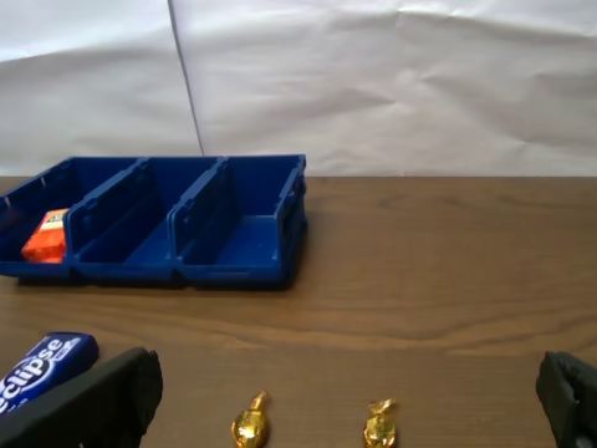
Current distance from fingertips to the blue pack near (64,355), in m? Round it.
It measures 0.30 metres.
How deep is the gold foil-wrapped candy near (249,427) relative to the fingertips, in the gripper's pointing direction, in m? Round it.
Close to 0.09 metres.
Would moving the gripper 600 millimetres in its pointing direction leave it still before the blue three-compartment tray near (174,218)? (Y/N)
N
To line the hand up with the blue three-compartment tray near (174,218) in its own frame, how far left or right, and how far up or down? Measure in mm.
Move the gripper 166 millimetres left and 92 millimetres down.
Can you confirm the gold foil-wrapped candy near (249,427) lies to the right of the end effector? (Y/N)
N
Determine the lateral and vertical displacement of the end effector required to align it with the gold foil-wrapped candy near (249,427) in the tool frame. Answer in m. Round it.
The in-plane displacement from the gripper axis to the gold foil-wrapped candy near (249,427) amounts to 0.07 metres left and 0.16 metres down.
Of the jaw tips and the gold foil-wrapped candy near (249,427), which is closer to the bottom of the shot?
The gold foil-wrapped candy near (249,427) is closer to the bottom edge than the jaw tips.
